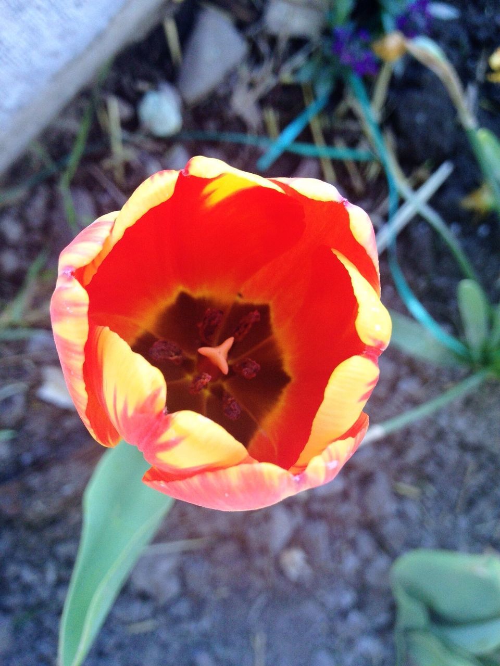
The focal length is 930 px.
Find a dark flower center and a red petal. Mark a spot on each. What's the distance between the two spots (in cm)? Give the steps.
Dark flower center: pixel (217, 361), depth ≈ 18.7 cm
Red petal: pixel (257, 478), depth ≈ 15.5 cm
Offset across the image ≈ 2.0 cm
Depth offset = 18.7 − 15.5 = 3.2 cm
Distance = √(offset across the image² + depth offset²) = √(2.0² + 3.2²) = 3.8 cm
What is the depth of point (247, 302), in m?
0.20
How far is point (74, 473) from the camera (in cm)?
23.9
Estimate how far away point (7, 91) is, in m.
0.21
